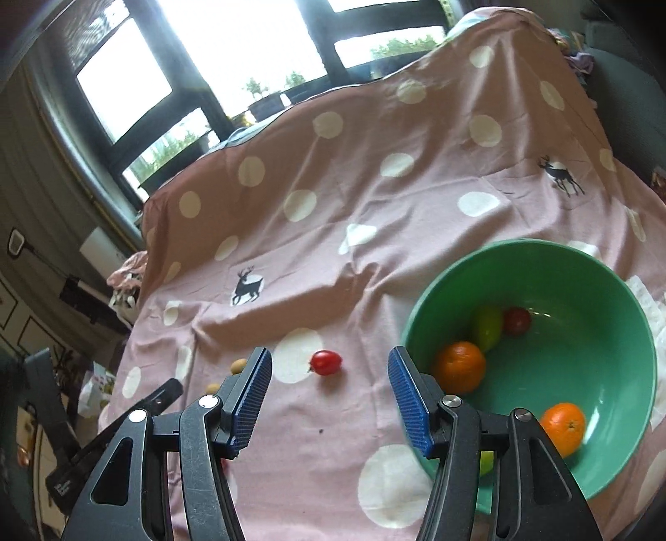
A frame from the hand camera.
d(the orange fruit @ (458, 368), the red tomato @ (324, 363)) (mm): 124
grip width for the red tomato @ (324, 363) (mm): 29
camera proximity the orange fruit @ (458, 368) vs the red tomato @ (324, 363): orange fruit
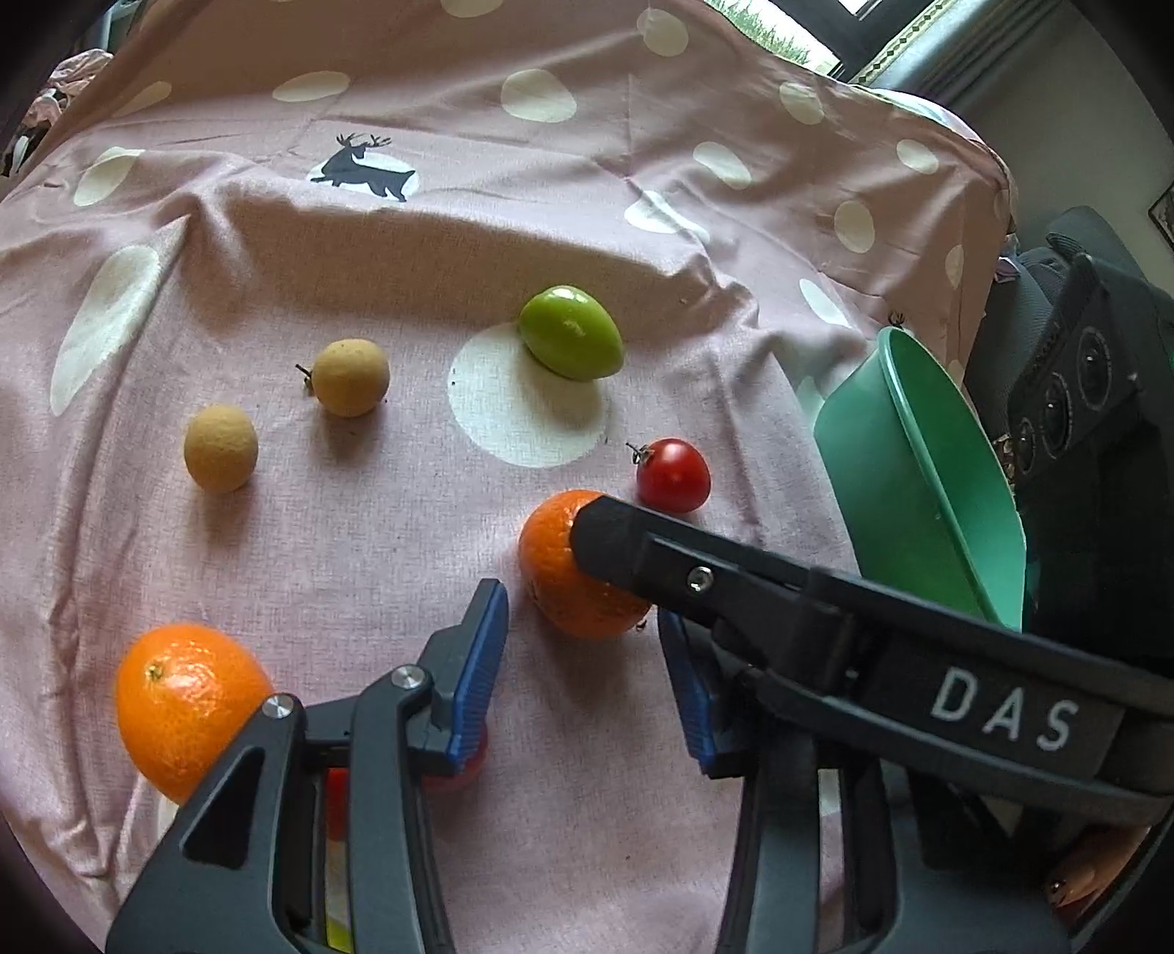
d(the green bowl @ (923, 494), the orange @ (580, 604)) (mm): 137
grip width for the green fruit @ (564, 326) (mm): 33
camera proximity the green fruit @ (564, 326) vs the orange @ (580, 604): orange
